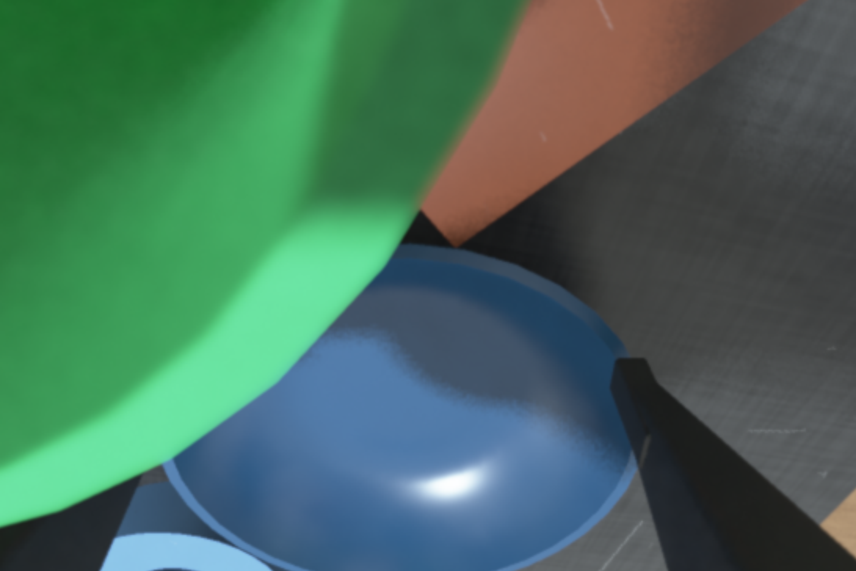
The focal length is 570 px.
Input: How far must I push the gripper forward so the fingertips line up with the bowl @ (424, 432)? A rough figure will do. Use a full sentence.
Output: The bowl lies ahead of the gripper tips, along the gripper axis, by 3 cm.
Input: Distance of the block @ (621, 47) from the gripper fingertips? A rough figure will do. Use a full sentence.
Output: Measured from the fingertips, the block @ (621, 47) is 7 cm away.
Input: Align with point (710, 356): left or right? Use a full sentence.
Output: To reach point (710, 356), the hand has to go right.
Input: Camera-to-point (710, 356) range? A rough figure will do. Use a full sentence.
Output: The distance from the camera to point (710, 356) is 16 cm.
